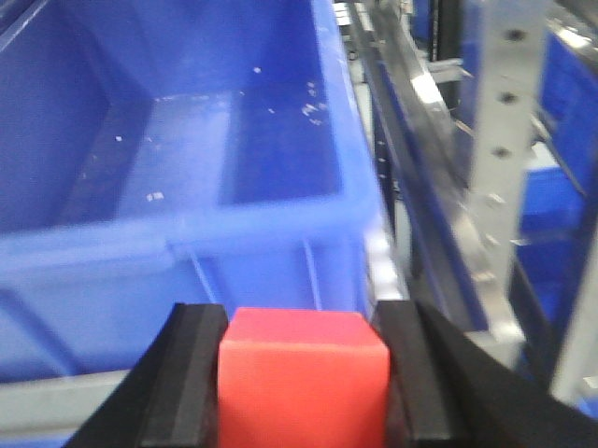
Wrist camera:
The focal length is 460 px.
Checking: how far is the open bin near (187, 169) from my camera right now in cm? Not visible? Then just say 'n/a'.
58.3 cm

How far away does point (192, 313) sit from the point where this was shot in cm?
10.3 cm

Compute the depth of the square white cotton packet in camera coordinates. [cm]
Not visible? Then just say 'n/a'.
n/a

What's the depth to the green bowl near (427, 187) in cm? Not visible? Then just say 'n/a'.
n/a

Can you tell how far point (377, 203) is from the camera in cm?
24.5 cm

